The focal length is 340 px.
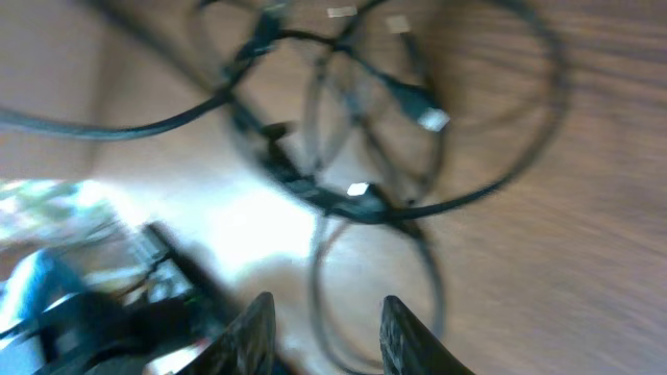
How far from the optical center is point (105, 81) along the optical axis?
678 millimetres

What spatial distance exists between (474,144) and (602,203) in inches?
3.11

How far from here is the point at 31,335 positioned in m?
0.302

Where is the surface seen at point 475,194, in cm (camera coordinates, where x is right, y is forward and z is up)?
(9.9, 23.0, -0.5)

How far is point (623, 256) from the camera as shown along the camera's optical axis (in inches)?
7.16

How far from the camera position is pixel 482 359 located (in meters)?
0.228

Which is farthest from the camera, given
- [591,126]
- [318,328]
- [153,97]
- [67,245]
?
[67,245]

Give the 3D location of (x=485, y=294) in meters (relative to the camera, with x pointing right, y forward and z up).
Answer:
(0.104, 0.227, -0.072)

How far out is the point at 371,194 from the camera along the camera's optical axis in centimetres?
28.3

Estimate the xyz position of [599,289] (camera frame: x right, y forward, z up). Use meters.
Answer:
(0.152, 0.188, -0.058)

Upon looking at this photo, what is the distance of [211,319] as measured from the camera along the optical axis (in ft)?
1.283

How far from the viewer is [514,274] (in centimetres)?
21.6

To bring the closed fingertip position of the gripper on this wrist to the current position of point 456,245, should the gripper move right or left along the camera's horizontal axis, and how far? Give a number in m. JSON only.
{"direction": "right", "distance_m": 0.090}

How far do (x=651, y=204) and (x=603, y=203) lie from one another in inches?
0.76

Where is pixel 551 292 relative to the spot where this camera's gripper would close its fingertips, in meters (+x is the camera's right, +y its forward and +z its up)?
(0.134, 0.108, -0.029)

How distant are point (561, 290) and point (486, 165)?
87mm

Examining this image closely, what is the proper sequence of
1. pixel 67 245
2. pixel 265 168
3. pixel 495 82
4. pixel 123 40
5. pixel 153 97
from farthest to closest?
pixel 67 245, pixel 123 40, pixel 153 97, pixel 265 168, pixel 495 82

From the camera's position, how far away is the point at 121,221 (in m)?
0.627

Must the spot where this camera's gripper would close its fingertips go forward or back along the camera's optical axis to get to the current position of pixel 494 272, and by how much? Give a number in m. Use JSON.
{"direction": "forward", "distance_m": 0.128}

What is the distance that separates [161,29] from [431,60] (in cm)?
46.3

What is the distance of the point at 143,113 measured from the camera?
1.851 feet

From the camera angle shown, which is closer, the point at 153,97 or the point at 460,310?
the point at 460,310

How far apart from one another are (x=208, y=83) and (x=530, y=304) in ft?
1.371

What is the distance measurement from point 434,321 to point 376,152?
137 millimetres

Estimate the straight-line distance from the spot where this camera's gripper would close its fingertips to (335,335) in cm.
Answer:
23.7

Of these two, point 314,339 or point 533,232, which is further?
point 314,339

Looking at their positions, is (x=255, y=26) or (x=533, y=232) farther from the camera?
(x=255, y=26)
